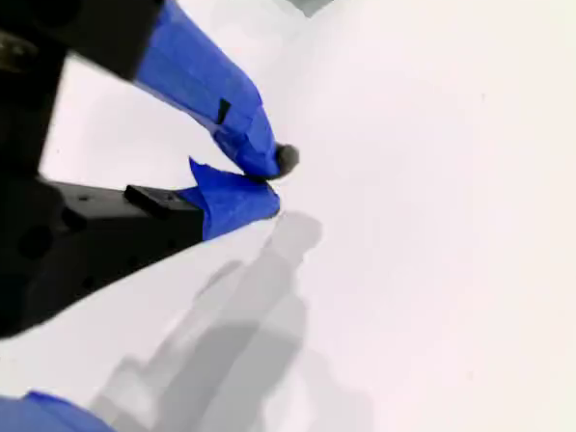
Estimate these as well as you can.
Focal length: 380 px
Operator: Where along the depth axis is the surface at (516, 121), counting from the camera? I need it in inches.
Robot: Approximately 5.3 inches
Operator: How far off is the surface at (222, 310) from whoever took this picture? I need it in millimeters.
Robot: Approximately 141 millimeters
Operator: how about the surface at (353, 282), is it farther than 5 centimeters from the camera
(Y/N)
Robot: Y
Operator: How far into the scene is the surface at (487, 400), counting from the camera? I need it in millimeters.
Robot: Approximately 93 millimeters
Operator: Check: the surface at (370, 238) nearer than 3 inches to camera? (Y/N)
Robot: N
